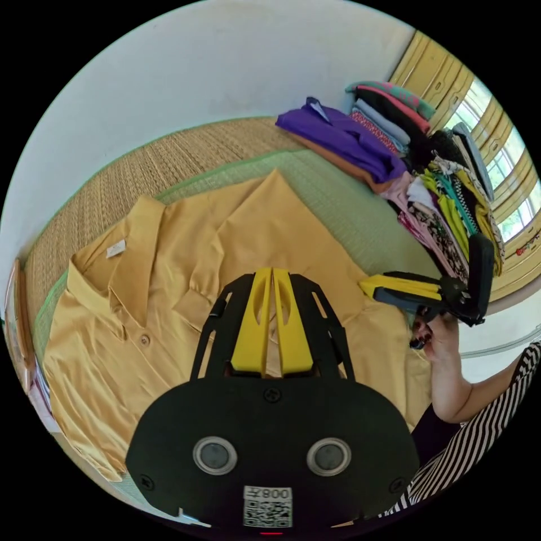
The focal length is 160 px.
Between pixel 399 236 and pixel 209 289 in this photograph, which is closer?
pixel 209 289

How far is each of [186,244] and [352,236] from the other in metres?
0.35

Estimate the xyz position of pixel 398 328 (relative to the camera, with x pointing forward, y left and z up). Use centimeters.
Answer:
(26.4, -26.7, -11.4)

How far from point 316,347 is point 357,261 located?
0.30 meters

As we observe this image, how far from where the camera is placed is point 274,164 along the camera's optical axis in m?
0.37

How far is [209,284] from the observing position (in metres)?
0.23

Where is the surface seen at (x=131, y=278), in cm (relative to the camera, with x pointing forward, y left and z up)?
(18.2, 21.6, -0.4)

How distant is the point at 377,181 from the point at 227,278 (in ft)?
1.59

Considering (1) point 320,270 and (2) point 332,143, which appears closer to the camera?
(1) point 320,270

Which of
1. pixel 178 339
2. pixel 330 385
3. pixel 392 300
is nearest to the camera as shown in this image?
pixel 330 385

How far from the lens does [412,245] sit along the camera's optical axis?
40.3 centimetres

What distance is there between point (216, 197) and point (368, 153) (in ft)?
1.49

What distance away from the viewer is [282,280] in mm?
110

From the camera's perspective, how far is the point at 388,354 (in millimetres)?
245

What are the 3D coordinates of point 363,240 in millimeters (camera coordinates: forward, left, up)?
(341, -216, 83)

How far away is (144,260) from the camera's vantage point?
20.0 cm

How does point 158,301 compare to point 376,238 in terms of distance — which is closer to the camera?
point 158,301

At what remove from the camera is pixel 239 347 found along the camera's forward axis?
6.8 cm

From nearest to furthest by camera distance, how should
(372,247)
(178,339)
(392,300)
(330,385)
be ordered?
(330,385), (178,339), (392,300), (372,247)

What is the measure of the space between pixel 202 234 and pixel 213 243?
0.089 feet

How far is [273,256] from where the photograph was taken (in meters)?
0.26

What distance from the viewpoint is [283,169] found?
0.37 meters

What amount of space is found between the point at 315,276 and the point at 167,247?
0.830 feet
